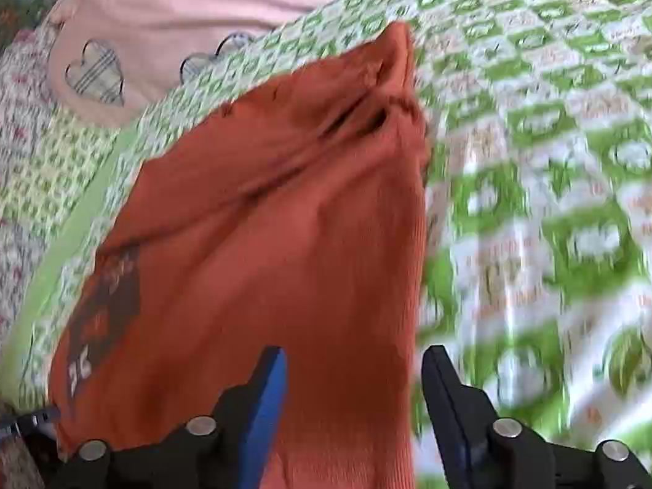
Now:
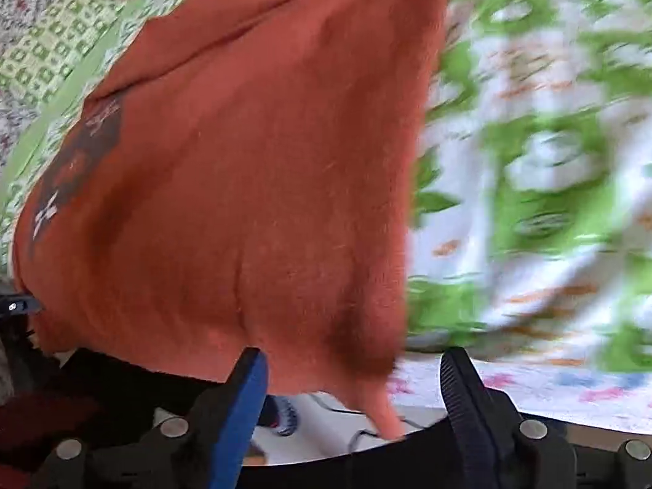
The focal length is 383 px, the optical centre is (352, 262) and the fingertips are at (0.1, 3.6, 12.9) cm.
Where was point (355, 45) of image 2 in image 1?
[349, 242]
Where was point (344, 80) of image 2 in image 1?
[346, 289]
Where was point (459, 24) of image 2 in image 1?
[438, 218]
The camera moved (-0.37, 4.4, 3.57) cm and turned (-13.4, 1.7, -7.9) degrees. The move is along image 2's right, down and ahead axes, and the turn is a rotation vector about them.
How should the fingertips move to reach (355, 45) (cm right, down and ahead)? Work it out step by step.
Match in image 1: (349, 242)
Lens distortion: too large to triangulate
Estimated depth ≈ 15.4 cm
Right of the camera ≈ 0.1 cm
Down from the camera ≈ -9.9 cm
From the fingertips = (right, down, depth) - fingertips = (0.1, -9.9, 15.4) - (0.1, 3.6, 12.9) = (0.0, -13.5, 2.5) cm
Between the fingers? no
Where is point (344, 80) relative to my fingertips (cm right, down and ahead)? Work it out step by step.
Match in image 1: (346, 289)
Lens distortion: too large to triangulate
Estimated depth ≈ 14.8 cm
Right of the camera ≈ -0.3 cm
Down from the camera ≈ -7.7 cm
From the fingertips = (right, down, depth) - fingertips = (-0.3, -7.7, 14.8) - (0.1, 3.6, 12.9) = (-0.4, -11.3, 1.9) cm
Between the fingers? no
